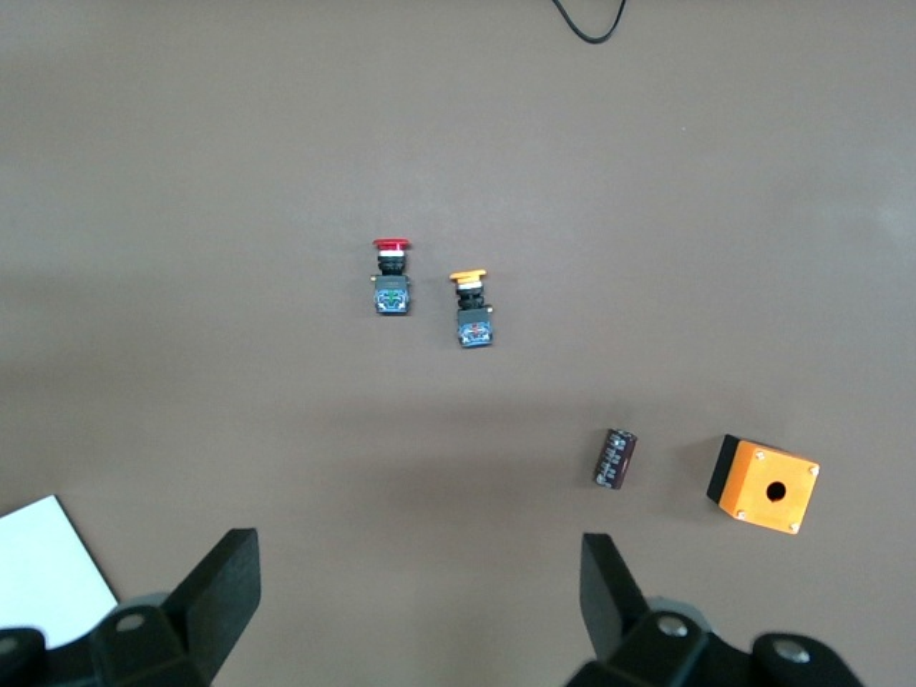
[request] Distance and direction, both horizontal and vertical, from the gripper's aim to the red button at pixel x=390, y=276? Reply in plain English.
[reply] The in-plane displacement between the gripper axis and the red button at pixel x=390, y=276 amounts to 6.0cm left and 8.3cm up.
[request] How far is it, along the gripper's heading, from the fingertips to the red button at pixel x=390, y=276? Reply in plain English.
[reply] The approach depth from the fingertips to the red button at pixel x=390, y=276 is about 43.0cm.
